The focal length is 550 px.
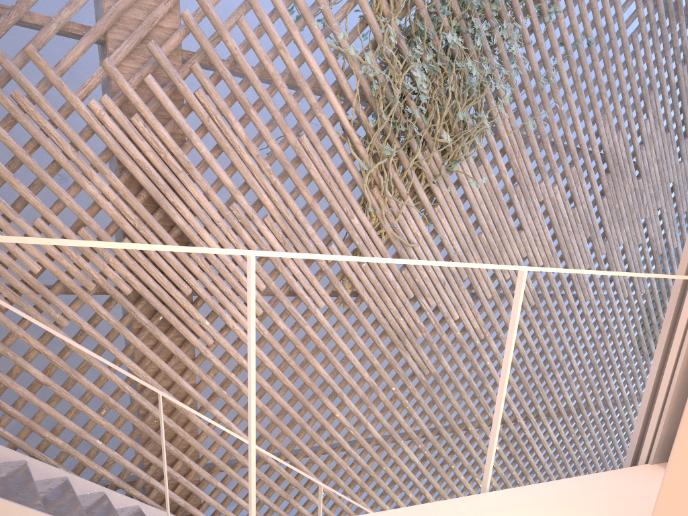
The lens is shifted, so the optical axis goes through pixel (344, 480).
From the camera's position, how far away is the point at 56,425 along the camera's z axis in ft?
6.86

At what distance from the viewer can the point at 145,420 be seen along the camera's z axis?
2266 mm

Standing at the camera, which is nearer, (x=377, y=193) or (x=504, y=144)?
(x=377, y=193)

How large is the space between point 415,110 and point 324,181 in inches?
18.7

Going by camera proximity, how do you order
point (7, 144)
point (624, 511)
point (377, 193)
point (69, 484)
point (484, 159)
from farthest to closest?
point (484, 159) > point (377, 193) > point (69, 484) > point (7, 144) > point (624, 511)

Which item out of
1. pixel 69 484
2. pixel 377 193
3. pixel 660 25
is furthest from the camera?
pixel 660 25

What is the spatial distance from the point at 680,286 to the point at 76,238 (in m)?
1.83

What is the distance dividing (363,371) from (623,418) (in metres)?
2.56

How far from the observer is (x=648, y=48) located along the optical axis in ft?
9.83

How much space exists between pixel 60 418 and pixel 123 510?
0.43m

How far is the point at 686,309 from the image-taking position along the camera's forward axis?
138 cm

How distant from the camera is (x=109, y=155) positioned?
187 centimetres

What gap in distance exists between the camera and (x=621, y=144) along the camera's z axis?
315cm

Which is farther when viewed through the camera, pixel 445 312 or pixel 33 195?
pixel 445 312

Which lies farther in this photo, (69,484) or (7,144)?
(69,484)

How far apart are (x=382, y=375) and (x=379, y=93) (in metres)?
1.18

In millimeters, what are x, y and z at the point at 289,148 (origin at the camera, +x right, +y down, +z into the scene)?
(-343, -2107, 3506)

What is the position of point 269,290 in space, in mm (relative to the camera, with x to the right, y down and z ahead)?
(-324, -827, 2410)

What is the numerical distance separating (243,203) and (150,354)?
0.68 m

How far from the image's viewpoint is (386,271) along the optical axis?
8.47 feet

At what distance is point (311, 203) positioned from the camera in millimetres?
2265

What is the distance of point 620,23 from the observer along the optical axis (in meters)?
2.84

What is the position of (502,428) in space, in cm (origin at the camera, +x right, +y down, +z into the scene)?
(99, -32, 348)
